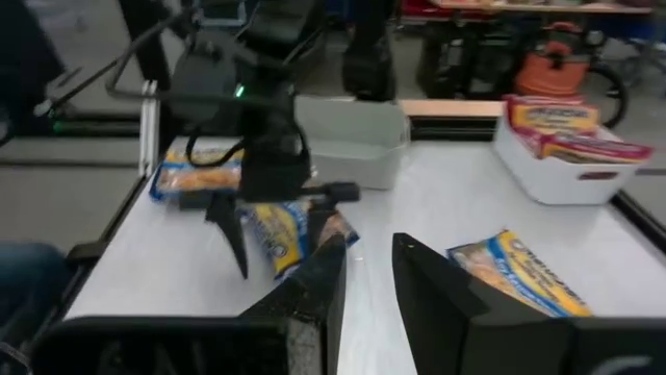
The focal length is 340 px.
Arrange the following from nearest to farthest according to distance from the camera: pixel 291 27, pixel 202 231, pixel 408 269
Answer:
pixel 408 269 → pixel 291 27 → pixel 202 231

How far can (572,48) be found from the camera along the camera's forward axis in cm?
250.3

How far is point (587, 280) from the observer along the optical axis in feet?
1.309

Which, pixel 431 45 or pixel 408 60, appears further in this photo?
pixel 408 60

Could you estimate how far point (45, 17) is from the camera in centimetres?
335.4

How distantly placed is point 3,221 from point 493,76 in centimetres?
338.3

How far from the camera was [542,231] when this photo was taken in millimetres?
462

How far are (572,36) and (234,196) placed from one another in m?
3.096

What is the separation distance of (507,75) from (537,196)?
276.8cm

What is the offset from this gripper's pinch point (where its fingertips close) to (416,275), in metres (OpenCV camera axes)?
(0.009, 0.002, -0.028)

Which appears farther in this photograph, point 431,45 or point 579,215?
point 431,45

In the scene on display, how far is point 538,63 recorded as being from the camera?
2.534 m

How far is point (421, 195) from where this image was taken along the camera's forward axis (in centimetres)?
51.2

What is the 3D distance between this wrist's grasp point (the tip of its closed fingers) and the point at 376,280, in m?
0.295

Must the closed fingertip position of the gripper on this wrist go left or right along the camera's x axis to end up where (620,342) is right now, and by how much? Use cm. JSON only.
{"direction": "right", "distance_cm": 1.9}

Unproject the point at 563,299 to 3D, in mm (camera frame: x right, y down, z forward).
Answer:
(238, 114, 346)

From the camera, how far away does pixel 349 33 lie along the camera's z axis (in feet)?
1.742

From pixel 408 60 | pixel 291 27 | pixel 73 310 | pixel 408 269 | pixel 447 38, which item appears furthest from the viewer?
pixel 408 60

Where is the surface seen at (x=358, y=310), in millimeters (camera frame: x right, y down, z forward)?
(26, 129, 358)

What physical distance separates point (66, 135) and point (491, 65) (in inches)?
117.83

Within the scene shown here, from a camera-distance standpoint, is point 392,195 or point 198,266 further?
point 392,195

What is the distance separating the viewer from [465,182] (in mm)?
542

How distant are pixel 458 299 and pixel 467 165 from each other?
22.13 inches

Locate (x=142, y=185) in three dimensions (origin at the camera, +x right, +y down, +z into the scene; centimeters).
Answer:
(-28.9, -0.5, 50.2)

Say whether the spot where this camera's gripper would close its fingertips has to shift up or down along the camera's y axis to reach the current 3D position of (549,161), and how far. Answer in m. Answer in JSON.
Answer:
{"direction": "up", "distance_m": 0.057}

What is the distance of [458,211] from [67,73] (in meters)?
3.659

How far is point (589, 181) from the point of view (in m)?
0.471
